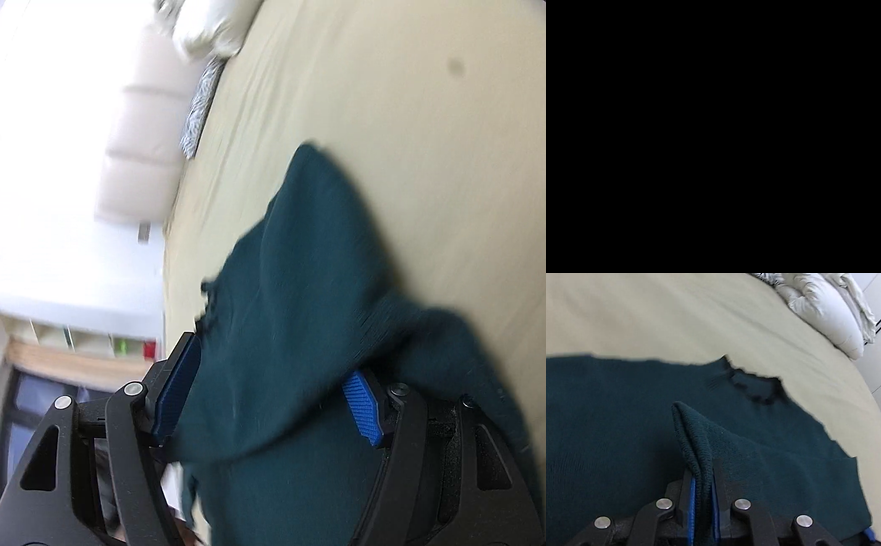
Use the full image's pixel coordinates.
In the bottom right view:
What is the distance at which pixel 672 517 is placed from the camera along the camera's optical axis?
0.241 ft

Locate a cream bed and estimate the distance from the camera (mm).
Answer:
(635,308), 311 mm

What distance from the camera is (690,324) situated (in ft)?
1.196

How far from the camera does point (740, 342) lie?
16.50 inches

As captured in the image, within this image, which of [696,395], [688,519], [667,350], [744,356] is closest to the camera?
[688,519]

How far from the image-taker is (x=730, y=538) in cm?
6.6

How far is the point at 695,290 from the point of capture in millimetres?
482

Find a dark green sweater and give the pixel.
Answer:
(569,447)

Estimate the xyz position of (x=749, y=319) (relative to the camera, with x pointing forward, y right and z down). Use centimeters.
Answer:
(53.0, 10.4, -25.3)

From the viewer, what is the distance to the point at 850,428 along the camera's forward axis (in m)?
0.503

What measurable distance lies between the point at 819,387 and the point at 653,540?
0.568m

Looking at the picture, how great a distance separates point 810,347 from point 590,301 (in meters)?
0.721

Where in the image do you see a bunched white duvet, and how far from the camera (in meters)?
[826, 295], 0.792 meters

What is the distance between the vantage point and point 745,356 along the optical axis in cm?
39.4

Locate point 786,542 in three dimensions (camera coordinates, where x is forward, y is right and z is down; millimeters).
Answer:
(64, 30, 52)

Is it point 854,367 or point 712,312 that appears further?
point 854,367

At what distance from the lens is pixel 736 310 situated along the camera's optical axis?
1.726 ft

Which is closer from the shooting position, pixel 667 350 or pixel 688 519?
pixel 688 519

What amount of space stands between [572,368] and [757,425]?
0.719 ft

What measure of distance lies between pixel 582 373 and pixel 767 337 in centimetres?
47.9
